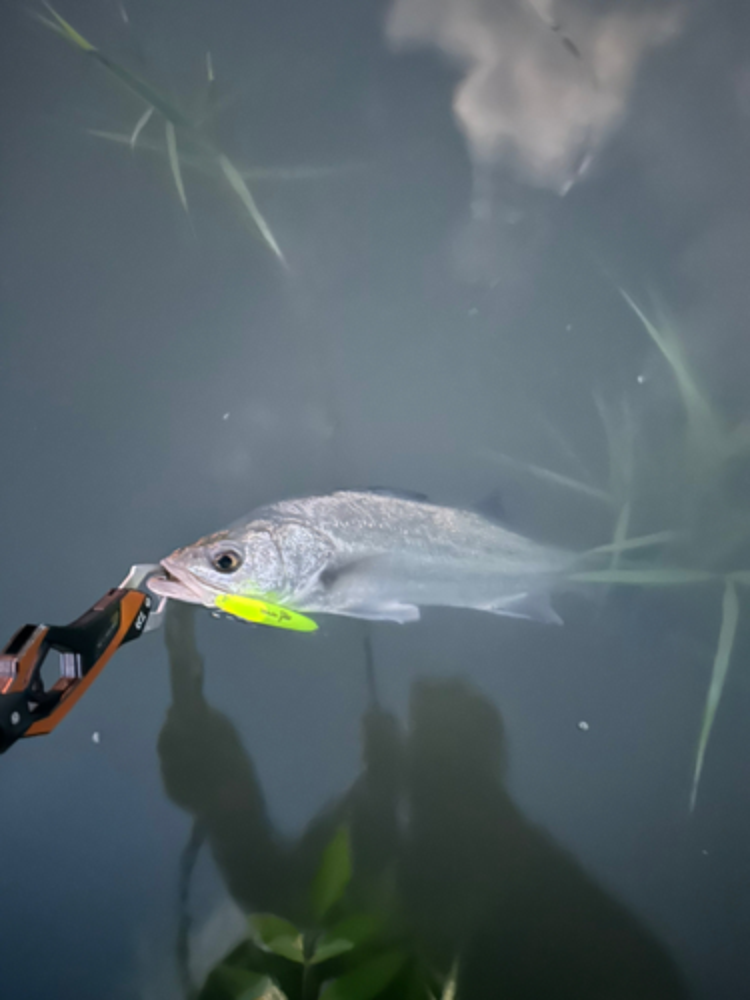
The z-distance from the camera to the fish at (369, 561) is 66.4 centimetres.
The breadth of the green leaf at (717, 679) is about 1.4 centimetres.
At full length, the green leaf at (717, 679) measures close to 21.4 centimetres.
